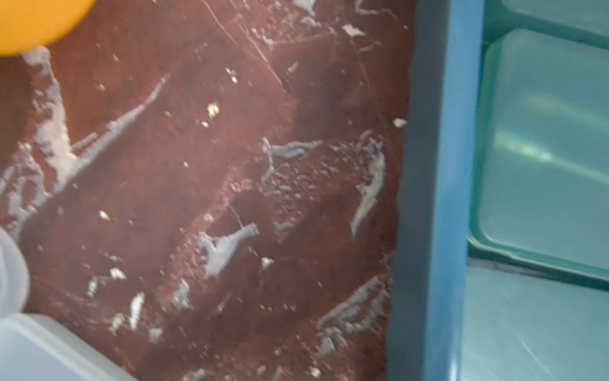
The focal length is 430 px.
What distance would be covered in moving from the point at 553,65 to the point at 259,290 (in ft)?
0.405

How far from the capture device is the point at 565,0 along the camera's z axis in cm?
16.7

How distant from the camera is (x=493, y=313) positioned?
5.66 inches

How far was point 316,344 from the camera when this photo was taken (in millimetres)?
162

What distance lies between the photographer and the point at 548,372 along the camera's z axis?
0.144 metres

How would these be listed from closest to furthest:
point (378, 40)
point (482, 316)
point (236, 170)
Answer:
1. point (482, 316)
2. point (236, 170)
3. point (378, 40)

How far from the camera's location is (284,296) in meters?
0.163

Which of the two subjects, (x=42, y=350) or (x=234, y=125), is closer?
(x=42, y=350)

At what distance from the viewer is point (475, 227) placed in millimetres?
148

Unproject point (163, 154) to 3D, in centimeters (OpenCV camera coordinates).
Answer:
(-5.6, -1.3, 16.3)

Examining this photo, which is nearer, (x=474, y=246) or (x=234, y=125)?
(x=474, y=246)

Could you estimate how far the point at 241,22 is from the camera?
0.586 ft

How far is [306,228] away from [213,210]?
0.036 meters

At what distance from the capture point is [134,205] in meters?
0.157

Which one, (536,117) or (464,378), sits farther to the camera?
(536,117)

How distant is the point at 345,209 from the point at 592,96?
0.088 m

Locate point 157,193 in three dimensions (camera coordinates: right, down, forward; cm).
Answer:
(-5.7, 0.1, 16.0)

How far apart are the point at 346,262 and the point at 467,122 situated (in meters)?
0.078

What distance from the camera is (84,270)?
0.149 meters

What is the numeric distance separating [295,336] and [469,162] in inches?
3.53

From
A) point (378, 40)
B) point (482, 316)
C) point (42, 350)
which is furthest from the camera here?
point (378, 40)

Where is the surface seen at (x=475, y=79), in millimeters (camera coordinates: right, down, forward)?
(38, -23, 108)

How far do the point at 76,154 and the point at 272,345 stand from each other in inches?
3.97
